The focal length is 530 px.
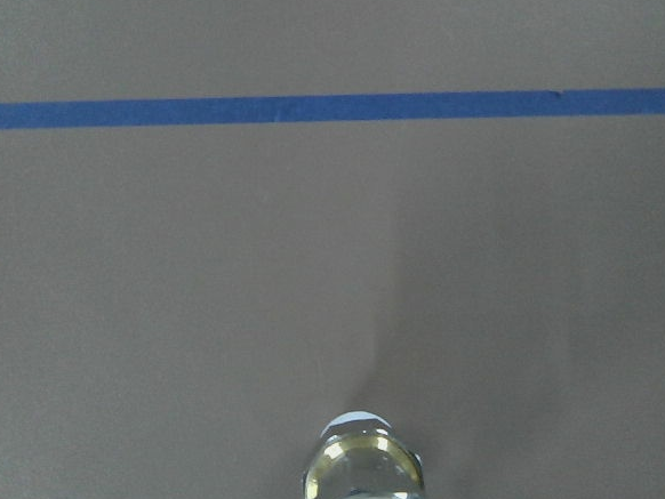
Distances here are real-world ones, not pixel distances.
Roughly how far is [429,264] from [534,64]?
0.089m

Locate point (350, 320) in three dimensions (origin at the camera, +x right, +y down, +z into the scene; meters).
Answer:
(0.007, 0.028, 0.211)

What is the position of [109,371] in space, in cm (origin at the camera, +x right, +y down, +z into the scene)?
(-8.9, 4.9, 21.0)

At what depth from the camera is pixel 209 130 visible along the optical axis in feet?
0.682

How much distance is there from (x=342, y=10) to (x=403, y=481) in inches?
6.86

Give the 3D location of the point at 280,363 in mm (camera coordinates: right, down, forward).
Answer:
(-21, 46, 211)

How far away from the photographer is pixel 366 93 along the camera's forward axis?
20.8 centimetres

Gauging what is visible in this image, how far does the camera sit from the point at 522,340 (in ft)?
0.696

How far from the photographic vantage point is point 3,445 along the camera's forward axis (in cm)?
21.1

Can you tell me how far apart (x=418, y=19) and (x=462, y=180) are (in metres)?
0.065

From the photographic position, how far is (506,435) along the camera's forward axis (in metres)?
0.213

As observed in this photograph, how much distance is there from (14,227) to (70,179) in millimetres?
29

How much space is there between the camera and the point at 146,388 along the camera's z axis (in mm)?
211

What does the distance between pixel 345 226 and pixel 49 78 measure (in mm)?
129

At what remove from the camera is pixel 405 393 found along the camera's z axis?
0.212 m

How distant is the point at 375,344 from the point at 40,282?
5.29 inches

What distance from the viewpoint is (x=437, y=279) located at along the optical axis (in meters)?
0.211

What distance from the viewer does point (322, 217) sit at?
210mm
